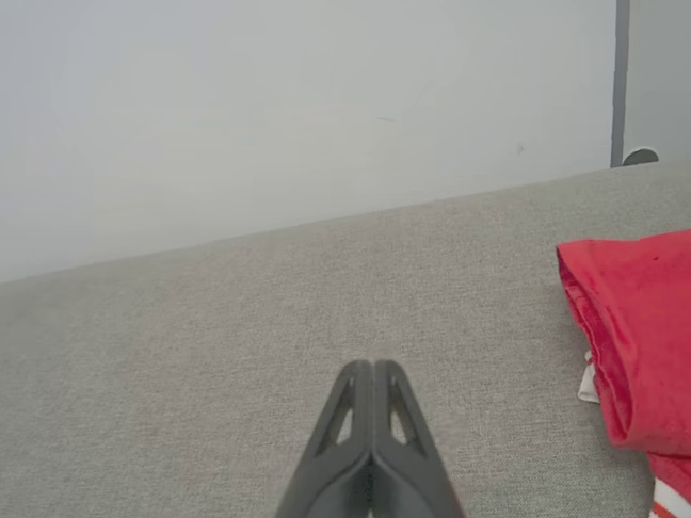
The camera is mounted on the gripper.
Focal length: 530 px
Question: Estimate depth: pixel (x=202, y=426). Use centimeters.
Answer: Depth: 27.4cm.

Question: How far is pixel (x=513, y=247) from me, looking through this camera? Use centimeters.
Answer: I'd estimate 33.8cm.

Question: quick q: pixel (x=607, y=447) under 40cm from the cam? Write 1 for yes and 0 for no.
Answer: 1

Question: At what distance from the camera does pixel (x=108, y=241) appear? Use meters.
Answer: Close to 0.684m.

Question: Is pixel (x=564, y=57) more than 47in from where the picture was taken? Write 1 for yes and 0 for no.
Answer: 0

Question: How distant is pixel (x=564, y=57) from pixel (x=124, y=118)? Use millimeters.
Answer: Straight line: 486mm.

